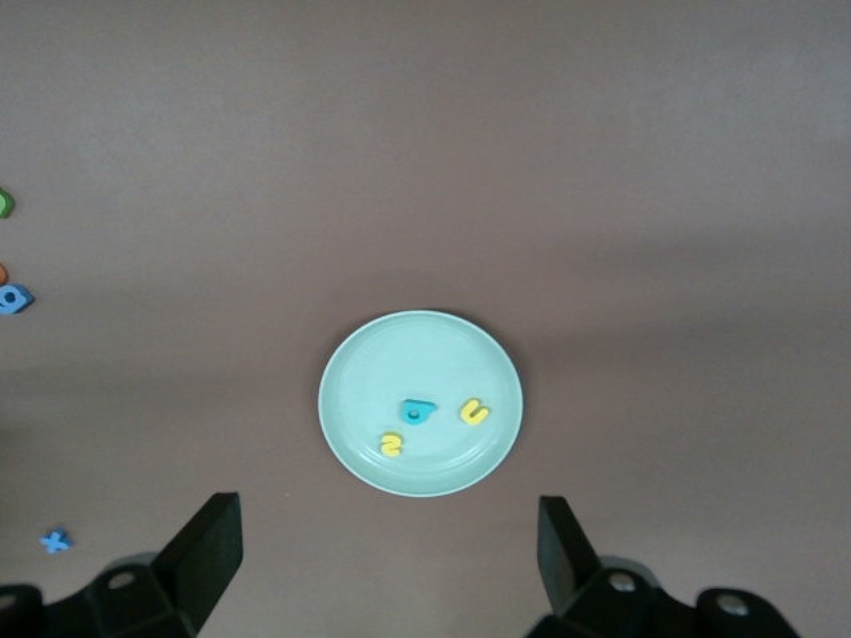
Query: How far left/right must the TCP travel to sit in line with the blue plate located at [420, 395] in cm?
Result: right: 0.6 cm
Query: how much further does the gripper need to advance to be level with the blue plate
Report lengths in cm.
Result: 34.9 cm
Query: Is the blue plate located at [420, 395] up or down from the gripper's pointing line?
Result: down
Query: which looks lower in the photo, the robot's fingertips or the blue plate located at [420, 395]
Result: the robot's fingertips
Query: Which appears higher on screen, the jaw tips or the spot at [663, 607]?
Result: the jaw tips
